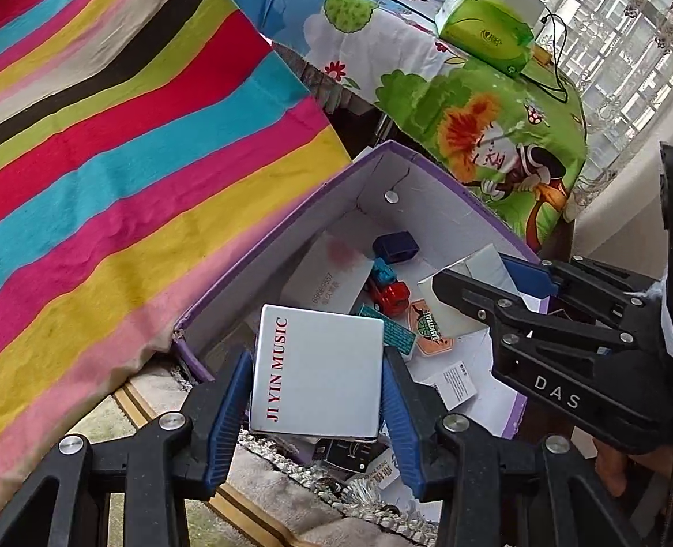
The range from the camera to the white JI YIN MUSIC box at pixel (318, 375) is 4.1 inches.
Pixel (319, 479) has a depth from the camera of 6.3 inches.
distance from the white JI YIN MUSIC box at pixel (318, 375) to pixel (319, 479) is roughly 3.7 inches
The distance of pixel (528, 327) from pixel (33, 141) is about 16.4 inches.
